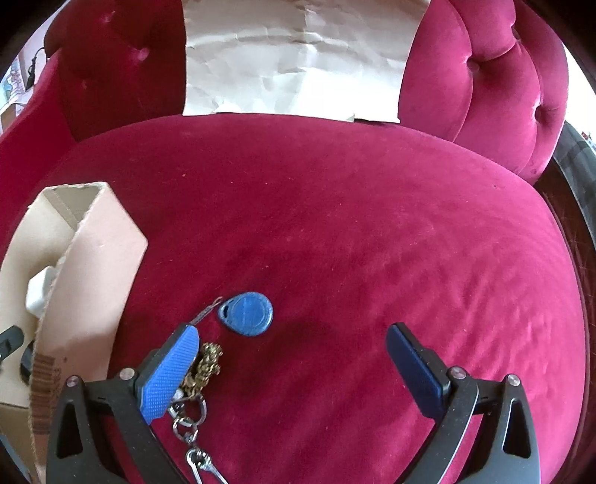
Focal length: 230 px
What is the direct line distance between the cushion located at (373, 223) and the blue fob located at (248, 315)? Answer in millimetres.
Roughly 112 mm.
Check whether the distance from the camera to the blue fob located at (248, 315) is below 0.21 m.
yes
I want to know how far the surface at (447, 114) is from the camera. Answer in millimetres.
Approximately 237 mm.
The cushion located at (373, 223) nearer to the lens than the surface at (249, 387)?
no
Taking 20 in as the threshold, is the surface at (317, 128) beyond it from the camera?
no
